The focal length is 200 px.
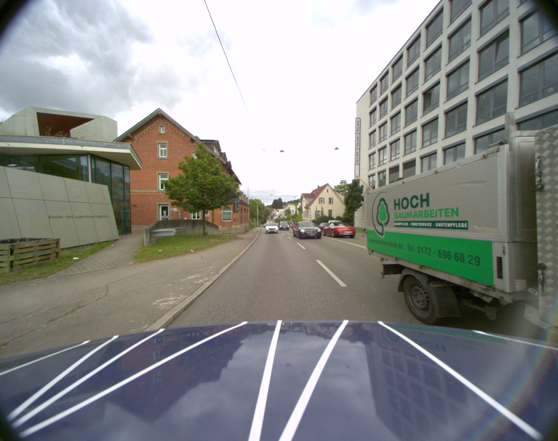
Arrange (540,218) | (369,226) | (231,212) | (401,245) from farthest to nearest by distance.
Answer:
1. (231,212)
2. (369,226)
3. (401,245)
4. (540,218)

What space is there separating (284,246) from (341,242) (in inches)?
161

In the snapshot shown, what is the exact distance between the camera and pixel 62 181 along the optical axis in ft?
28.3

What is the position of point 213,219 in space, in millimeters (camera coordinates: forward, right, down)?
(21679, -7434, -373)

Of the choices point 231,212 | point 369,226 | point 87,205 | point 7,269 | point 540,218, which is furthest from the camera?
point 231,212

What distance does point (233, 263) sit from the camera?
789 cm

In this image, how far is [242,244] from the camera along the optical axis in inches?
538

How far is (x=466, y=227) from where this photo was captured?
198cm

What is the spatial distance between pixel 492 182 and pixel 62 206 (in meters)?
13.1

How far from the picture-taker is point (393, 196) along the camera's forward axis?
3114 millimetres

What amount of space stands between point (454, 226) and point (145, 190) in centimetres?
2512

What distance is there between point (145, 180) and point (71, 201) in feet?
44.3

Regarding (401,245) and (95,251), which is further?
(95,251)

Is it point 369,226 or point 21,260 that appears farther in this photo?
point 21,260

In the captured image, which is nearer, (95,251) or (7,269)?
(7,269)

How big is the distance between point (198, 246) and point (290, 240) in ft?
22.7

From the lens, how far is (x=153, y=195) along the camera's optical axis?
69.0 feet

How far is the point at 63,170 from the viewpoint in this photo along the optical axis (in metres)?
13.0

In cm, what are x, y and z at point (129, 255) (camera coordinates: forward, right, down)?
(848, -652, 143)

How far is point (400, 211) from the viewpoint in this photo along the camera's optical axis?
2.94 metres

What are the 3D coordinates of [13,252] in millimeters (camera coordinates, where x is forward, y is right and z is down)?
(5472, -7451, 836)

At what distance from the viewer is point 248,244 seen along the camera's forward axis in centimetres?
1392

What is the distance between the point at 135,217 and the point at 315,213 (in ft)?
142
